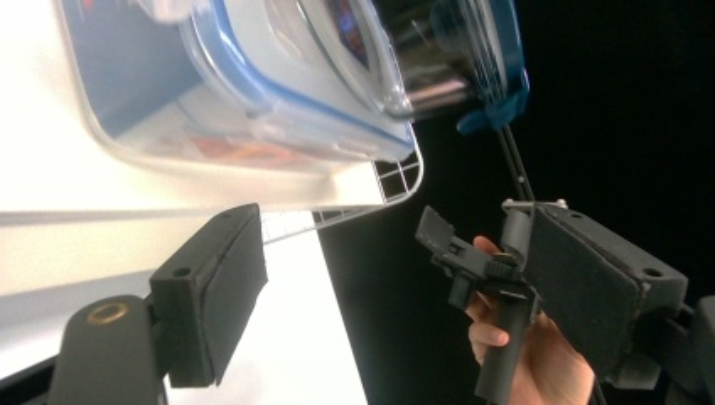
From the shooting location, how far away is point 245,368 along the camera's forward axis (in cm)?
40.8

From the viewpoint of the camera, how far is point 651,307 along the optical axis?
65mm

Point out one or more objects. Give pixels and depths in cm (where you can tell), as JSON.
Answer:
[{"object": "bowl", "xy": [437, 51]}, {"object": "box", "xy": [236, 93], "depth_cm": 10.4}]

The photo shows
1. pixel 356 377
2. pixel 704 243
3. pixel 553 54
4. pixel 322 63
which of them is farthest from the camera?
pixel 553 54

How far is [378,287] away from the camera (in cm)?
119.4

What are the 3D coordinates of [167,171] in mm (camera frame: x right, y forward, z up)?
(-78, 149, 13)

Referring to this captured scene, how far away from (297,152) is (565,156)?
108.8 centimetres

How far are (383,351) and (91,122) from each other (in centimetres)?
120.9

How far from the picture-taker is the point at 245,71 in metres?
0.101

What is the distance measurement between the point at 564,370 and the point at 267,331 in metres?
0.329

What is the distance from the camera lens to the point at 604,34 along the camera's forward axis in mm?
993

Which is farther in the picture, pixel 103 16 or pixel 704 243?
pixel 704 243

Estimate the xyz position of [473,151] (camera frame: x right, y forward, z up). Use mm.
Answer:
(368, 1170, 166)

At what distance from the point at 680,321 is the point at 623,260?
1.3cm

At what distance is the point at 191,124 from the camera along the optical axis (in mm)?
123

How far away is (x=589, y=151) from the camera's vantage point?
102.8 centimetres

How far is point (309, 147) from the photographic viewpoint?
179 millimetres
